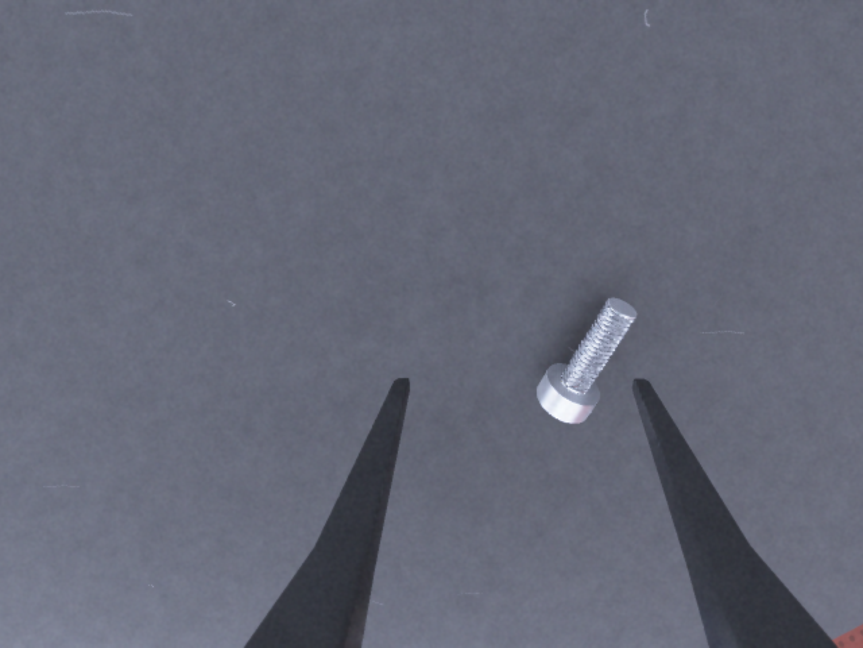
Tell me how much farther the gripper must advance to line up with point (x=496, y=528). Measure in centimetres. Digits only.
1.4
Tell me how much farther the gripper must advance to line up with point (x=449, y=168). Measure in centimetres. Digits only.
1.6
Tell me how much farther the gripper must advance to line up with point (x=68, y=239). Measure in centimetres. Digits only.
1.5
Please say if the bolt at (x=575, y=381) is on the left or right of the tool.
right
left or right for point (x=68, y=239)
left
right of the claw: point (x=449, y=168)?
Nope.
